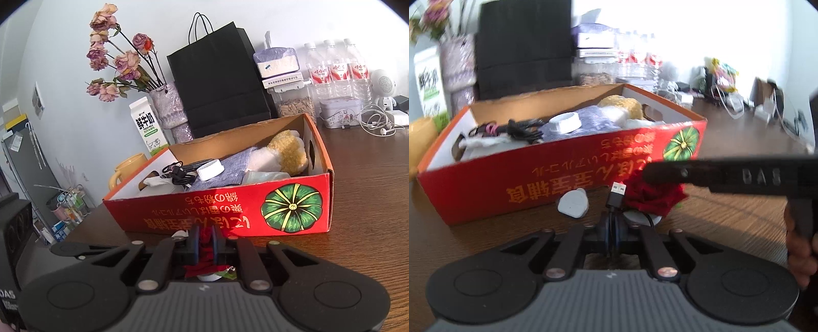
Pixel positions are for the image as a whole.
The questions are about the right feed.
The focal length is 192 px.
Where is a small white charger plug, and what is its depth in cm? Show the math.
Position in the image: (573, 203)
Opposite edges: (560, 197), (588, 207)
Apparent span = sqrt((588 - 560)**2 + (207 - 197)**2) = 30 px
Physical span ~ 2.9 cm
Depth = focal length * physical span / apparent span = 192 * 2.9 / 30 = 18.6 cm
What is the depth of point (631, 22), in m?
0.498
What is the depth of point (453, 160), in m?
0.176
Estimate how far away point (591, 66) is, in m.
0.453
